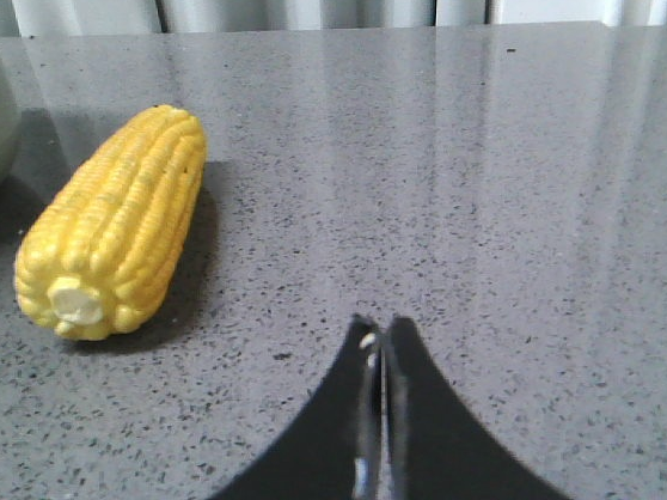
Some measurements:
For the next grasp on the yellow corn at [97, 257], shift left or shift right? left
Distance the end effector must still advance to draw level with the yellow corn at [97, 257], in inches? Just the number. 3.0
